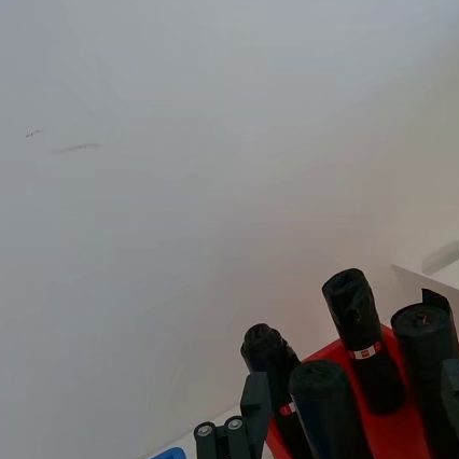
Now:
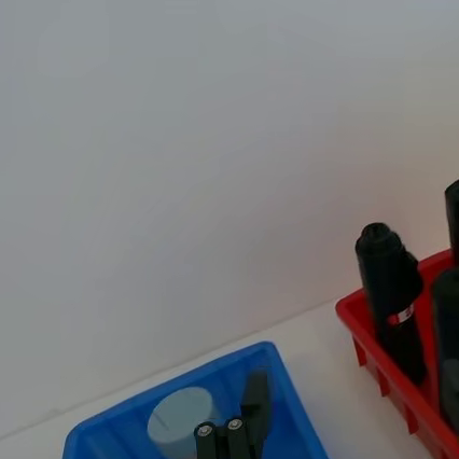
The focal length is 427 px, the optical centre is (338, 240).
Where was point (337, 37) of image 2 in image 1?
[226, 163]
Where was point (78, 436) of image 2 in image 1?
out of view
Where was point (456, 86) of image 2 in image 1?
[341, 188]
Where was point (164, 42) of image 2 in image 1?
[66, 186]
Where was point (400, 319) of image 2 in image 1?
[291, 409]
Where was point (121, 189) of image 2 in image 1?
[31, 317]
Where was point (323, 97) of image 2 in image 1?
[220, 213]
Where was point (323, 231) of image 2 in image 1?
[237, 330]
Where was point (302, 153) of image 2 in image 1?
[206, 263]
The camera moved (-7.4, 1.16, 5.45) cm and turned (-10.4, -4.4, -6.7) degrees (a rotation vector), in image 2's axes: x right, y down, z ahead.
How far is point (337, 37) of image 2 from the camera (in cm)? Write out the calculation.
Match in image 1: (226, 163)
Lens distortion: small
Without the rotation = (226, 163) rotated by (10.4, 4.4, 6.7) degrees = (270, 70)
Shift in x = 270 - 337 = -67 px
Pixels from centre = 270 - 338 = -68 px
Depth = (focal length · move right - pixels from centre · move ahead) / shift = (427 · (-7.4) - (-68) · 5.45) / (-67) = (-3159.8 - (-370.6)) / (-67) = -2789.2 / (-67) = 41.6 cm
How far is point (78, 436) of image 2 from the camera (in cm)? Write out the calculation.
Match in image 1: out of view, so can't triangulate
Estimated depth ≈ 32.3 cm
